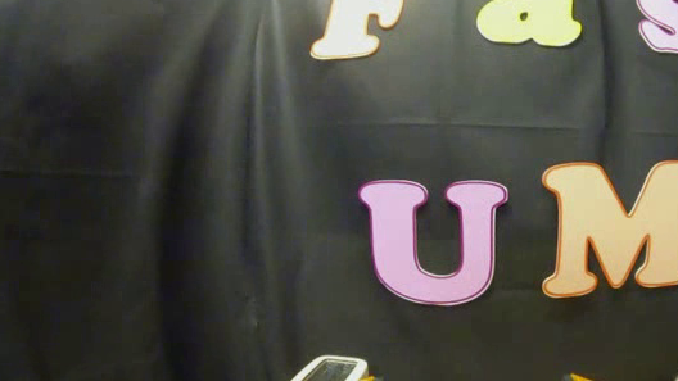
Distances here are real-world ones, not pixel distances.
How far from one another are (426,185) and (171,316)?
613 millimetres

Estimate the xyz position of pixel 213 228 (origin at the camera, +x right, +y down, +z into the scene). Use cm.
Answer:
(-28.9, 9.4, 90.1)

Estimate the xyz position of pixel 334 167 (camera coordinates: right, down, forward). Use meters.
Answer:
(-0.011, -0.055, 0.877)

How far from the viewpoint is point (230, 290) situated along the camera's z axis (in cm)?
90.8

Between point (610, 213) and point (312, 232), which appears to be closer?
point (610, 213)

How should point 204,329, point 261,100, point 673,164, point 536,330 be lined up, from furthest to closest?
point 261,100 → point 204,329 → point 536,330 → point 673,164

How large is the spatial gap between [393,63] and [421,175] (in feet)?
0.914

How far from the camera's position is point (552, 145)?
2.295 feet

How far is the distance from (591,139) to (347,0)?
26.16 inches

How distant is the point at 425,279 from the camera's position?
799mm

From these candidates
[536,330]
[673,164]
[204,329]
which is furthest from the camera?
[204,329]

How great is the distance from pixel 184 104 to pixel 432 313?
0.727m

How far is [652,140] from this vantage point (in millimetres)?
619

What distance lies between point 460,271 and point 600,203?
0.317 m

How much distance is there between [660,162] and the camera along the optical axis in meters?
0.613

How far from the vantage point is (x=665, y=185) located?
0.603 metres

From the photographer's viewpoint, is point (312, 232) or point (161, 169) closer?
point (161, 169)

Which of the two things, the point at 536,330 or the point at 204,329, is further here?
the point at 204,329

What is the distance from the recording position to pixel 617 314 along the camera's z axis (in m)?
0.650

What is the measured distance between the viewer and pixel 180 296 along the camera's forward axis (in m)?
0.797

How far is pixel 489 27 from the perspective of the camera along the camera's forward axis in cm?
75.1

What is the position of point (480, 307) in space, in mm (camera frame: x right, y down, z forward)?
(274, 270, 759)

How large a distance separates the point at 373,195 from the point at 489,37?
443mm
